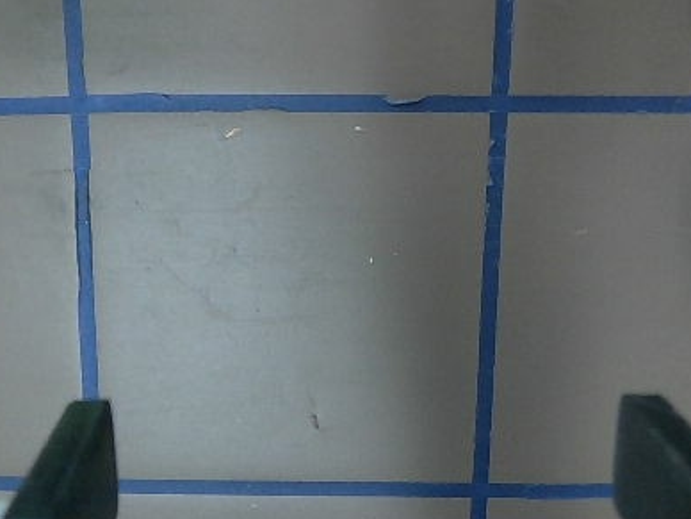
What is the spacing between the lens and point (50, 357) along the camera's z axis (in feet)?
1.641

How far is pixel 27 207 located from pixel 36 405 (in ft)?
0.405

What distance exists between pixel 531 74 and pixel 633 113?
0.062 meters

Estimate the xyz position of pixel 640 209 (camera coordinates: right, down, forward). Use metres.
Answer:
(0.170, -0.029, 0.489)

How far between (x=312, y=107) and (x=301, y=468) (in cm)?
22.2

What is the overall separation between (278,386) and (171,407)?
0.220 feet

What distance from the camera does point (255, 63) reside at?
460 mm

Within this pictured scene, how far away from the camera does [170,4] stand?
45.1 centimetres

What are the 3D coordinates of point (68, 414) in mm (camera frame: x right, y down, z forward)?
(-45, 25, 136)

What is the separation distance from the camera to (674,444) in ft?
0.417

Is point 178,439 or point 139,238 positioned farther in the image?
point 178,439

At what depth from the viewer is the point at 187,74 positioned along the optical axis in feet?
1.511

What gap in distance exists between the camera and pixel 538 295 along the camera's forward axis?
1.642 feet

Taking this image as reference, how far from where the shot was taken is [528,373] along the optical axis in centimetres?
51.3

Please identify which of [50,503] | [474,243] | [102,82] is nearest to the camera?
[50,503]

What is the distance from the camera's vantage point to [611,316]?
50.5 centimetres

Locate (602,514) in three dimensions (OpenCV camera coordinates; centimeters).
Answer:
(16.0, 15.8, 53.8)

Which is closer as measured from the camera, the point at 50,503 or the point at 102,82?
the point at 50,503

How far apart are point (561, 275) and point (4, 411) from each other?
34.7 centimetres

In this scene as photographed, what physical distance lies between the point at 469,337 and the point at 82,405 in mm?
386

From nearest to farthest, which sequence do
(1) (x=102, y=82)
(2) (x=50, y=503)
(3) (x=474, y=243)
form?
(2) (x=50, y=503) < (1) (x=102, y=82) < (3) (x=474, y=243)

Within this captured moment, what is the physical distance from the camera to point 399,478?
528 mm

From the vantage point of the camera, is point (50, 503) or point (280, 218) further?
point (280, 218)
